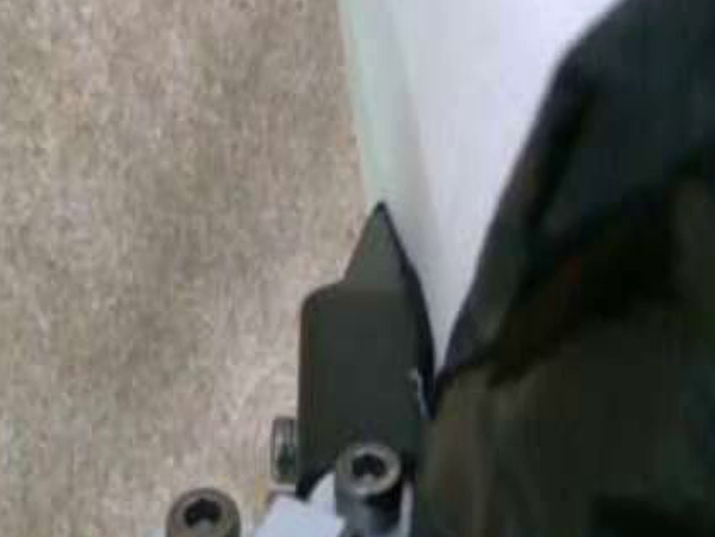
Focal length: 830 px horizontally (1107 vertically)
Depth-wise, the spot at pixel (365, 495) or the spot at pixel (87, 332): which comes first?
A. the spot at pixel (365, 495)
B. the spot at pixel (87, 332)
A.
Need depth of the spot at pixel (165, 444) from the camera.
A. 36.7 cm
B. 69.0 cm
A.
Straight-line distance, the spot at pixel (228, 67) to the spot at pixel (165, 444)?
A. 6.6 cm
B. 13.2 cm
B.
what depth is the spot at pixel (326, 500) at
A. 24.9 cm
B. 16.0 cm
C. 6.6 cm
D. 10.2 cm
D.
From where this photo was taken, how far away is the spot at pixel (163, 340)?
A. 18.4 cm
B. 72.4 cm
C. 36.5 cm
C.
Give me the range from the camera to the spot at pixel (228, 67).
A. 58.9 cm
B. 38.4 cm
B.
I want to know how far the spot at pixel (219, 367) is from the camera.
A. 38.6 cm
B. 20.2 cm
A.
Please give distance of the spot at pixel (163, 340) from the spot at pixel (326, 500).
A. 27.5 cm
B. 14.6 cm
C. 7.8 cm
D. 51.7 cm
A.
